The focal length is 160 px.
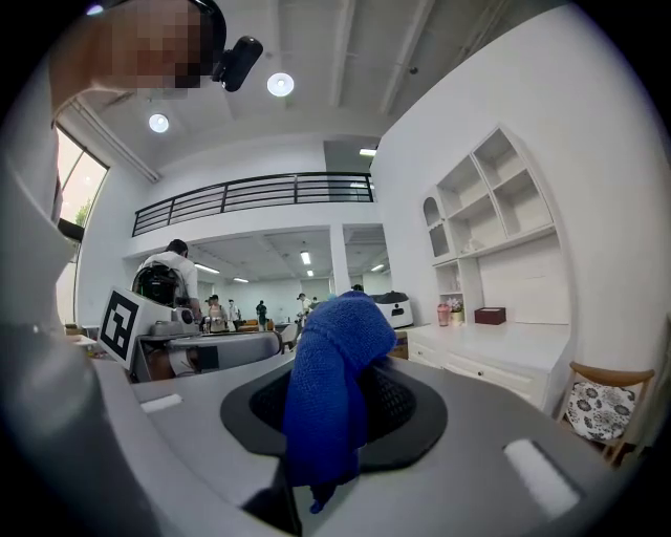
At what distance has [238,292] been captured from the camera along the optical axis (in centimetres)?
495.5

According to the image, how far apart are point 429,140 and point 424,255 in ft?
4.370

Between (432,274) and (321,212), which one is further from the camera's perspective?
(321,212)

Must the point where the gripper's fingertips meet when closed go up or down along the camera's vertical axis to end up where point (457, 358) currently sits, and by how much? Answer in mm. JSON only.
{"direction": "down", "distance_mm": 394}

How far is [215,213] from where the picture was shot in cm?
263.1

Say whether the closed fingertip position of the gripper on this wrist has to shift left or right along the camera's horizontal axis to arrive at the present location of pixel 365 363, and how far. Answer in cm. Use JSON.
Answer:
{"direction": "right", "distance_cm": 2.3}

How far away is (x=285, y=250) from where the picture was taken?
4228 millimetres

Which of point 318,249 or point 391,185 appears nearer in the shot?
point 391,185

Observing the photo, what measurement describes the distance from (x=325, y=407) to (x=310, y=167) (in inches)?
154.75

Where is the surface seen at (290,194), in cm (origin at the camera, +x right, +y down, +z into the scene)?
(-89.2, -156.1, 289.9)

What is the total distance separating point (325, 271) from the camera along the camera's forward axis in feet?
16.566

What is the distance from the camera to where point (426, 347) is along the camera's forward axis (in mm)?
931

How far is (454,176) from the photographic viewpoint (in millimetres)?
972

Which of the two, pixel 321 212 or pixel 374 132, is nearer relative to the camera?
pixel 321 212

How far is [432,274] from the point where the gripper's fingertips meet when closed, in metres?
1.885

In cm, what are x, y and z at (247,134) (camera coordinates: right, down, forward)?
(-204.4, -322.0, 270.9)

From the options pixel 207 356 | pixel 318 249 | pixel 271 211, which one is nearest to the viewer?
pixel 207 356

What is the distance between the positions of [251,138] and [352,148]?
2.568 m

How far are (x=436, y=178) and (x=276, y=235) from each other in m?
3.100

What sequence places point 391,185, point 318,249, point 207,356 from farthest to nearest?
point 318,249
point 391,185
point 207,356

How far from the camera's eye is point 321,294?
526.7 cm

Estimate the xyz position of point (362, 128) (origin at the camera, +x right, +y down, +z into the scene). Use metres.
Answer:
(0.673, -3.703, 3.203)

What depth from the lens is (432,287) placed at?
164.3cm

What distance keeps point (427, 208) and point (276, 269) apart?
178.52 inches

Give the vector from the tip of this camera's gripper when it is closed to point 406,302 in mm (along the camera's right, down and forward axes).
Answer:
(865, 307, 1721)

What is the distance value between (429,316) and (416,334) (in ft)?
2.776

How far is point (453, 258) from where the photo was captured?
1049 mm
